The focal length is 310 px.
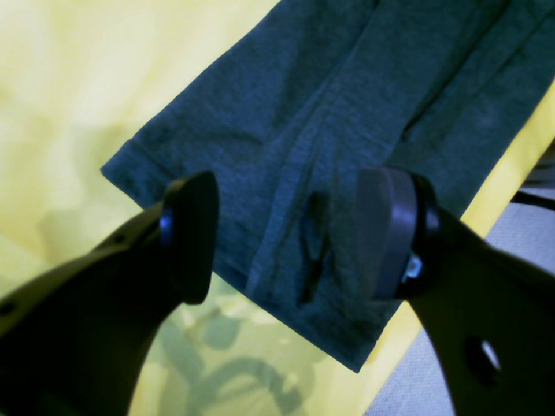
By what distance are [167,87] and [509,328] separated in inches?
7.16

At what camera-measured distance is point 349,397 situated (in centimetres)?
21.3

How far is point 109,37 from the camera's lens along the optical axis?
0.556ft

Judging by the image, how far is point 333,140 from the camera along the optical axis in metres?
0.17

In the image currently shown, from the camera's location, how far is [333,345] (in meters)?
0.19

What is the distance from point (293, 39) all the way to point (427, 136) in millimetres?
102

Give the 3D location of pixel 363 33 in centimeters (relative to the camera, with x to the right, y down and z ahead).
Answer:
(4.9, -9.9, 17.6)

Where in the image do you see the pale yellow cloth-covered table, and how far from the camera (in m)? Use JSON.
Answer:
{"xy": [15, 115], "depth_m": 0.166}

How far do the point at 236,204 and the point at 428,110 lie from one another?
0.13m

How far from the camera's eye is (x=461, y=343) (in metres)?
0.07

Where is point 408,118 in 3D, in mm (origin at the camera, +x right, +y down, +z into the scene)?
(75, -51, 176)

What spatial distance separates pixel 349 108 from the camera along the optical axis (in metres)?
0.17

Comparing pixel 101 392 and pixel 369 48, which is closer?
pixel 101 392

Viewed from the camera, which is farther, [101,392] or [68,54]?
[68,54]

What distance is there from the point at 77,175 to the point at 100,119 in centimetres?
3.3

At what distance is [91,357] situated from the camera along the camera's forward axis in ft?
0.21

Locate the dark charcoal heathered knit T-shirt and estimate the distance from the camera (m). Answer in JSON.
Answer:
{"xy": [346, 109], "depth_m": 0.170}

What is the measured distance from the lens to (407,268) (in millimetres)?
81
